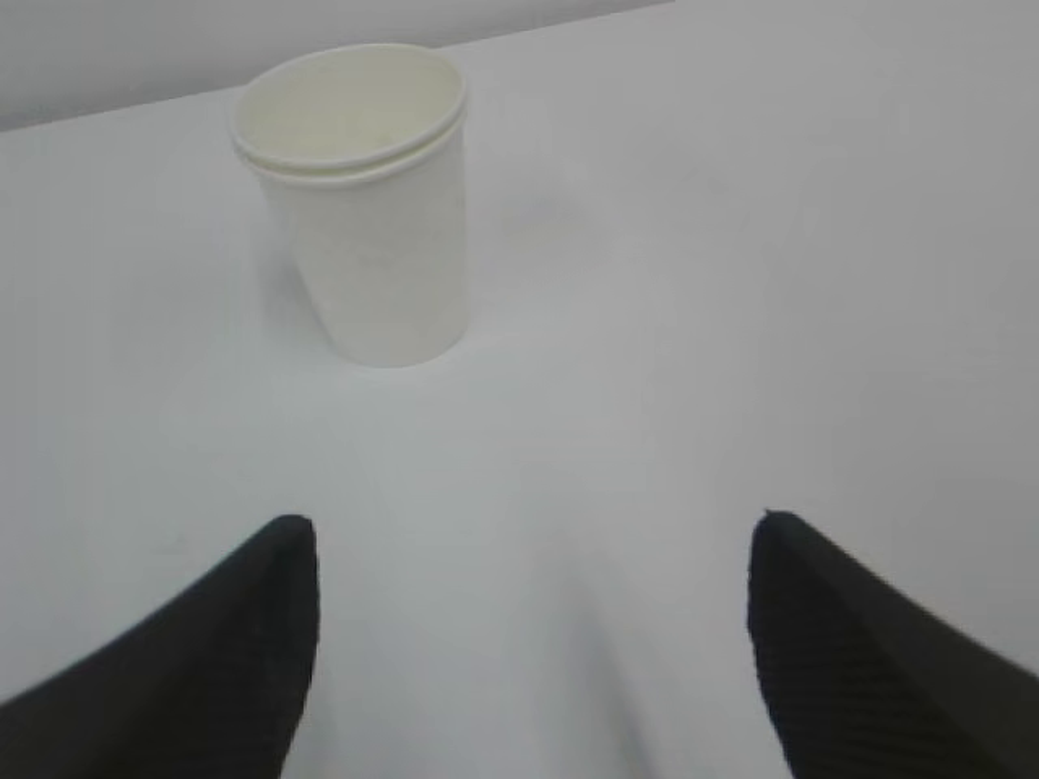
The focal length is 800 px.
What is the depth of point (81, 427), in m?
0.27
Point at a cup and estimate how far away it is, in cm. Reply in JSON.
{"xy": [366, 203], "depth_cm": 22.6}
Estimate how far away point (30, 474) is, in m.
0.26
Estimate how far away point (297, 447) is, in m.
0.26
